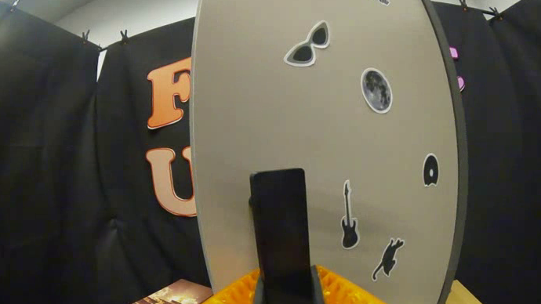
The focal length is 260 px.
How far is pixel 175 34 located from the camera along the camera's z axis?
970 millimetres

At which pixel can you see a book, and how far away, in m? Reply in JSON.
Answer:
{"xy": [171, 302], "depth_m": 0.580}

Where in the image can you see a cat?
(389,258)

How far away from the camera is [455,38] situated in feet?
2.451

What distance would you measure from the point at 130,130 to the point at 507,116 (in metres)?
1.545

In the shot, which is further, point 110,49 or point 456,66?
point 110,49

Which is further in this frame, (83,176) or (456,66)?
(83,176)

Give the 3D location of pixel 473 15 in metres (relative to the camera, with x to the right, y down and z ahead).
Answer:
(0.886, -0.736, 0.715)

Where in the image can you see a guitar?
[348,222]

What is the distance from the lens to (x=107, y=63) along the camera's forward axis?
3.324 feet

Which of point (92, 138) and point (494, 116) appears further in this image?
point (92, 138)

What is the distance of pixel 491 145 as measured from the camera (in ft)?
2.287

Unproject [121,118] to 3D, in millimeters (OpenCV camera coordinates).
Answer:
(-653, -171, 984)

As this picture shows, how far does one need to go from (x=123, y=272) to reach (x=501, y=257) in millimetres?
1589

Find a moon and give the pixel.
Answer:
[376, 90]

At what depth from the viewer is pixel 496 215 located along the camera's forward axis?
0.666 m

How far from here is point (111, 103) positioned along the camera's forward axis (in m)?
0.977

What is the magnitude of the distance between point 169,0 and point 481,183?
175.2cm

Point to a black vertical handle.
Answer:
[281,244]

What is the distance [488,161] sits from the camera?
69.8 centimetres

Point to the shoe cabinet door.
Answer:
(325,135)

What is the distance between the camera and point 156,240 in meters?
0.951

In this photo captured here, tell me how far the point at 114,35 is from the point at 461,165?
160.9cm
